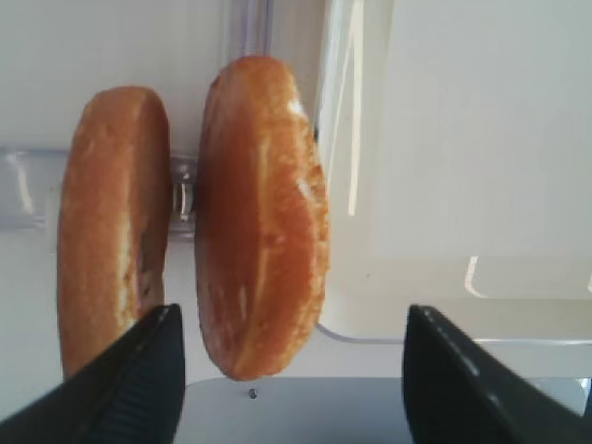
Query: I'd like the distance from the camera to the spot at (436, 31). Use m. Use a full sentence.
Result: Relative to the camera, the spot at (436, 31) sits at a depth of 0.209 meters.
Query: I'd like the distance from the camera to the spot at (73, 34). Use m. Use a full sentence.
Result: Relative to the camera, the spot at (73, 34) sits at a depth of 0.193 meters.
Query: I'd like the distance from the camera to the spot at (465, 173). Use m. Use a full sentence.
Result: Relative to the camera, the spot at (465, 173) sits at a depth of 0.232 meters.
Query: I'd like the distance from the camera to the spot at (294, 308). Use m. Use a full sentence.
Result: Relative to the camera, the spot at (294, 308) sits at a depth of 0.130 meters.
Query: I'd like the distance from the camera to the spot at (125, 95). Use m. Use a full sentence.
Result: Relative to the camera, the spot at (125, 95) sits at a depth of 0.142 meters.
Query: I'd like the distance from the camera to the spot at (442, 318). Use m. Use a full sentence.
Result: Relative to the camera, the spot at (442, 318) sits at a depth of 0.110 meters.
